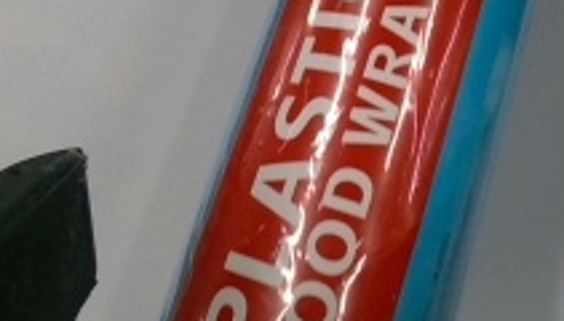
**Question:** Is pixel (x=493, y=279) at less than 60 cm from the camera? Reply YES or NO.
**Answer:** YES

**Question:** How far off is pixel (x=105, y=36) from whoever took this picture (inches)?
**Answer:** 13.6 in

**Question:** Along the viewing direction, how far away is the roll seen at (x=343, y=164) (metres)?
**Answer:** 0.109 m

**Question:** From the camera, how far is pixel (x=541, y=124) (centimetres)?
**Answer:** 25.4 cm

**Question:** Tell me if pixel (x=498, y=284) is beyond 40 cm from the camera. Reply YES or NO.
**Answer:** NO

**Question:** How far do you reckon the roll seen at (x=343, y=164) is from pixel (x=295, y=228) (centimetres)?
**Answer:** 1.5 cm

